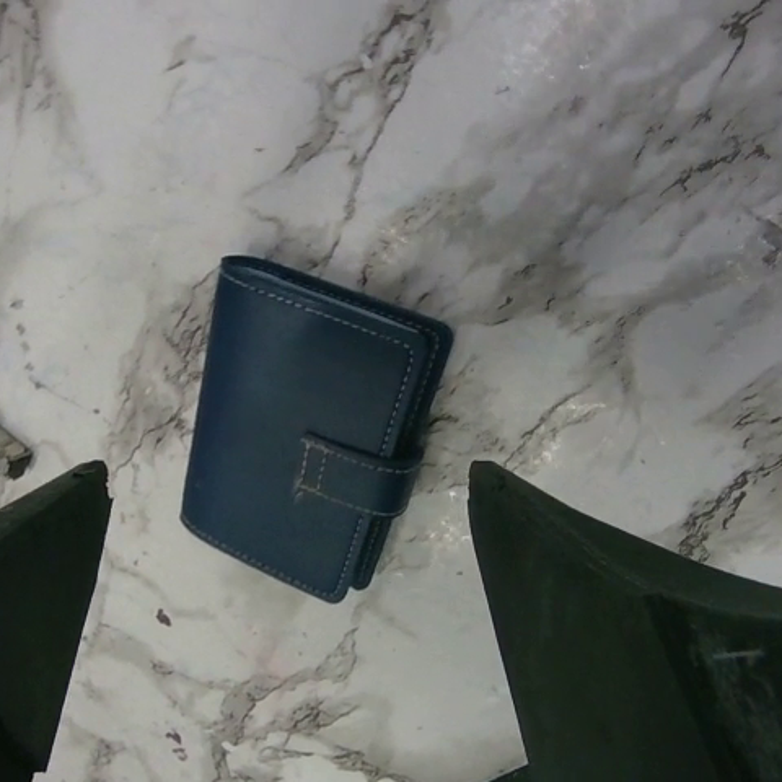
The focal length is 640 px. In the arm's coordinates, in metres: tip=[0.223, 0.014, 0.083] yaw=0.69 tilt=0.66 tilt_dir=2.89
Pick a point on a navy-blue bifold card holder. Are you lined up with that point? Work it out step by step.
Navy-blue bifold card holder: at (323, 373)
Where the gripper would land if lowered vertically: (361, 406)
Gap right in the image ≈ -0.012 m
Gap up in the image ≈ 0.009 m
Image right, in the arm's axes = (cos(yaw), sin(yaw)) = (cos(0.69), sin(0.69)) = (0.771, 0.637)
Image up, in the arm's axes = (-sin(yaw), cos(yaw)) = (-0.637, 0.771)
Move = gap right × image right + gap up × image up = -0.012 × (0.771, 0.637) + 0.009 × (-0.637, 0.771) = (-0.015, -0.001) m
New position = tip + move = (0.223, 0.014) + (-0.015, -0.001) = (0.208, 0.013) m
Length of the move = √((-0.015)² + (-0.001)²) = 0.015 m
Lined up (within 0.02 m)? 0.015 < 0.02, so yes
